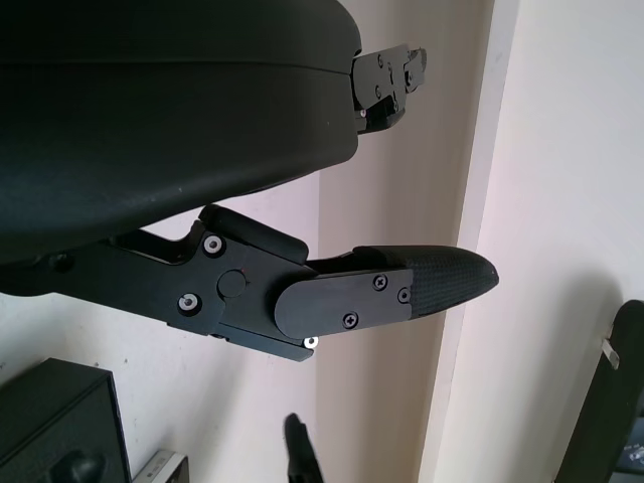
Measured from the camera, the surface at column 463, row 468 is 47.6 cm away.
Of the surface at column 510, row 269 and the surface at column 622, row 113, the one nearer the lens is the surface at column 622, row 113.
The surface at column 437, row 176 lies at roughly 40.1 cm from the camera.
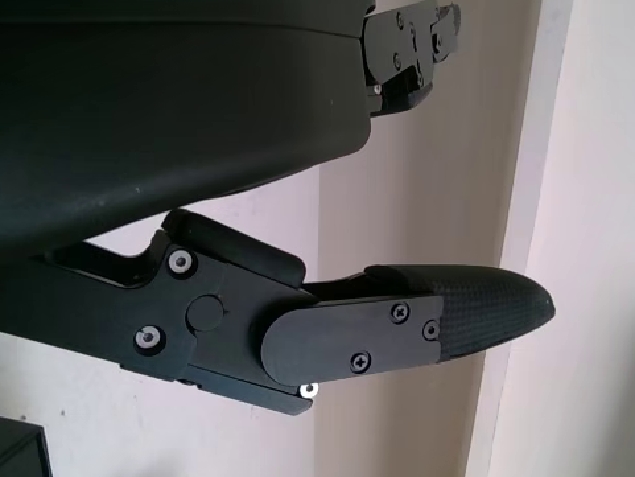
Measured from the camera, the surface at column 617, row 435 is 40.9 cm away.
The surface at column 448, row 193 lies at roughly 41.2 cm from the camera.
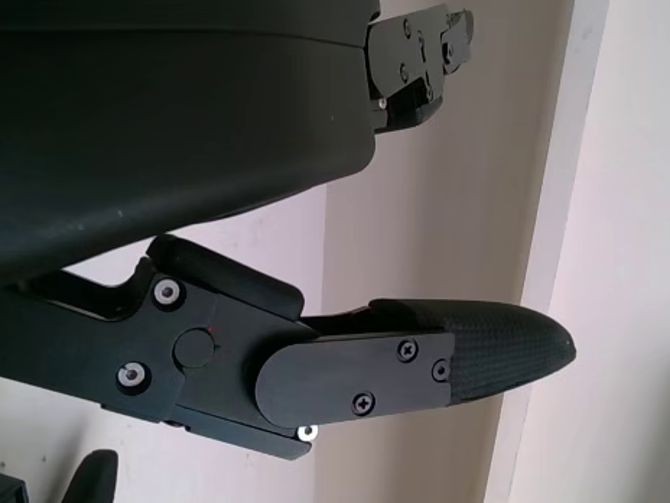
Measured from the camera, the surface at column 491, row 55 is 38.0 cm away.
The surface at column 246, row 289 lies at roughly 8.6 cm from the camera.
